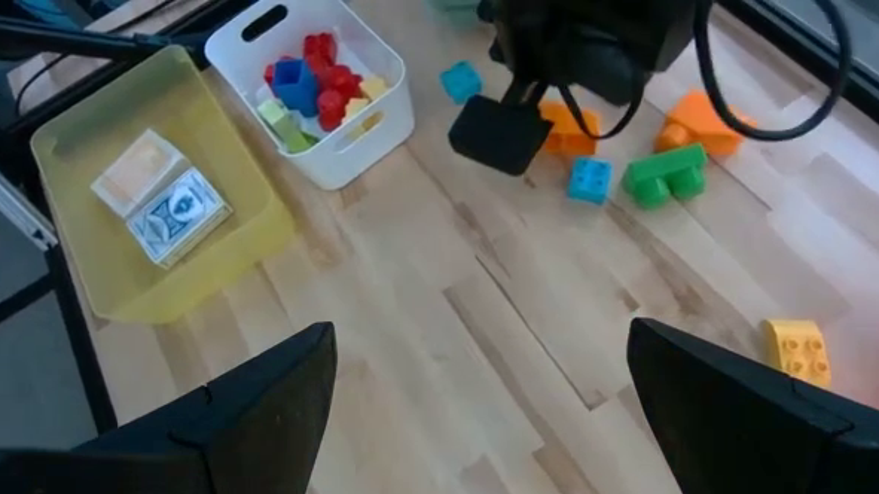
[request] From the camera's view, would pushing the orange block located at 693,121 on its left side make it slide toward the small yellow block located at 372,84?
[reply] no
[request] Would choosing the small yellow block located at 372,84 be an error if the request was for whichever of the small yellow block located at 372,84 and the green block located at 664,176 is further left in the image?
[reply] no
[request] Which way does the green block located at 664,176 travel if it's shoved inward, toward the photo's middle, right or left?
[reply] left
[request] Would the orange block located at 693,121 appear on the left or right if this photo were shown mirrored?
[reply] left
